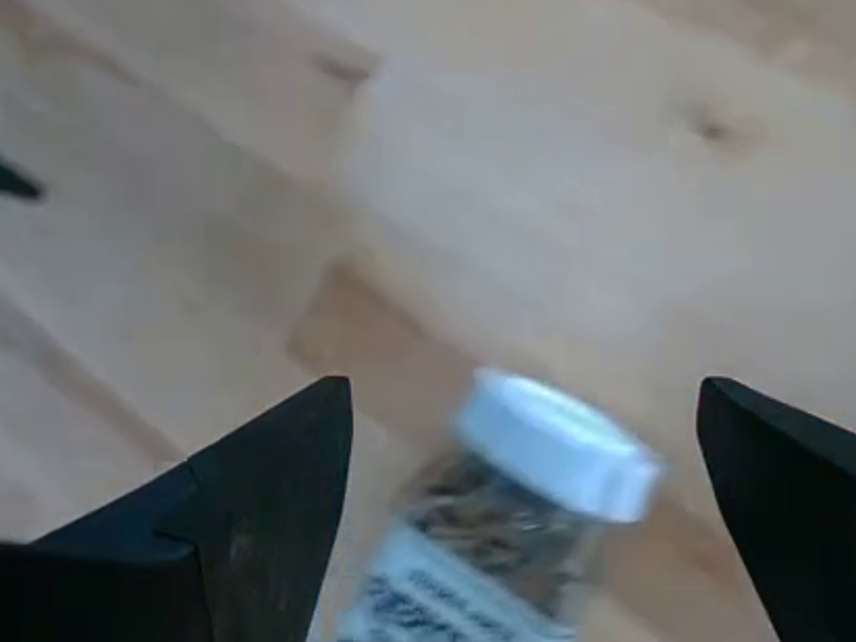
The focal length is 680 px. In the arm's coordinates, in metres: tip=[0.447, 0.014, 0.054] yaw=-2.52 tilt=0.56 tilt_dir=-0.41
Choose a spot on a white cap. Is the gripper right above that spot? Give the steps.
White cap: pixel (547, 439)
Spot straight below the gripper: (583, 393)
Offset right in the image ≈ -0.002 m
Offset up in the image ≈ -0.008 m
Image right, in the arm's axes = (cos(yaw), sin(yaw)) = (cos(-2.52), sin(-2.52)) = (-0.813, -0.582)
Image up, in the arm's axes = (-sin(yaw), cos(yaw)) = (0.582, -0.813)
Move = offset right × image right + offset up × image up = -0.002 × (-0.813, -0.582) + (-0.008) × (0.582, -0.813) = (-0.003, 0.008) m
Target = tip + move = (0.447, 0.014) + (-0.003, 0.008) = (0.444, 0.022) m
Distance to move = √((-0.003)² + 0.008²) = 0.009 m
Lined up (within 0.02 m)? 0.009 < 0.02, so yes
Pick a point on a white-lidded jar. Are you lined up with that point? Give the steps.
White-lidded jar: pixel (483, 578)
Spot straight below the gripper: (583, 393)
Offset right in the image ≈ -0.014 m
Offset up in the image ≈ -0.035 m
Image right, in the arm's axes = (cos(yaw), sin(yaw)) = (cos(-2.52), sin(-2.52)) = (-0.813, -0.582)
Image up, in the arm's axes = (-sin(yaw), cos(yaw)) = (0.582, -0.813)
Move = offset right × image right + offset up × image up = -0.014 × (-0.813, -0.582) + (-0.035) × (0.582, -0.813) = (-0.009, 0.037) m
Target = tip + move = (0.447, 0.014) + (-0.009, 0.037) = (0.438, 0.051) m
Distance to move = √((-0.009)² + 0.037²) = 0.038 m
Lined up (within 0.02 m)? 0.038 ≥ 0.02, so no
